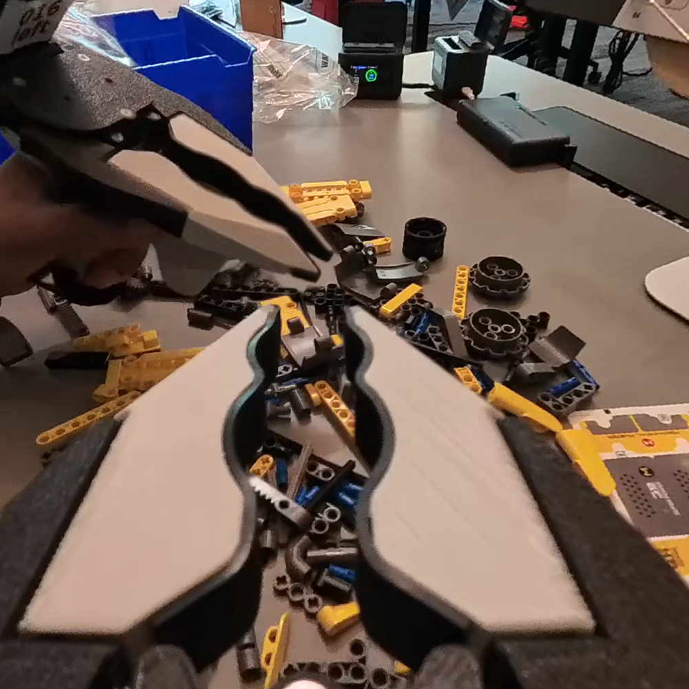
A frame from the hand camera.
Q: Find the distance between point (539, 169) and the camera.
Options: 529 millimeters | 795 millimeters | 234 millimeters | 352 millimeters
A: 529 millimeters
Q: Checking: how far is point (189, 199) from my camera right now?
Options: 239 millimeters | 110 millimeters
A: 239 millimeters
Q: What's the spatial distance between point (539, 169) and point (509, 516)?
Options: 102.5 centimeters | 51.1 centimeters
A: 51.1 centimeters
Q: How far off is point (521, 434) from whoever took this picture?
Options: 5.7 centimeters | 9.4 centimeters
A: 9.4 centimeters
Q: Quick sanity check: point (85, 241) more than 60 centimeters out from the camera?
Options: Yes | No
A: No
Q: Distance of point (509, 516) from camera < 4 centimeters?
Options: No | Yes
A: No
